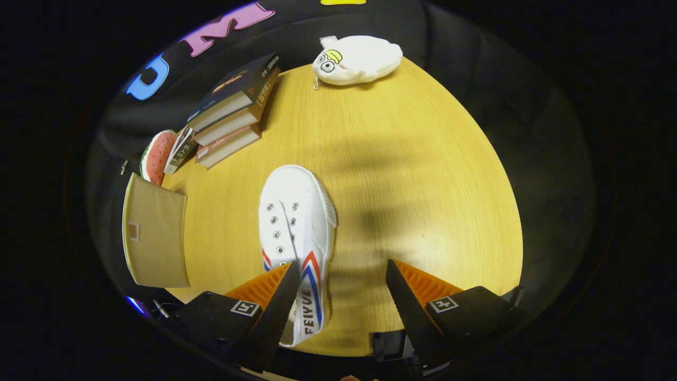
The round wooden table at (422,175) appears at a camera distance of 21.0 cm.
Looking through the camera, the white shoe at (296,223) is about 17.7 cm away.
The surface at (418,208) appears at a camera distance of 19.8 cm.
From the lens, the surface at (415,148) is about 22.4 cm away.
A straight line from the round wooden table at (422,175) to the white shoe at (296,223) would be 17.0 cm long.
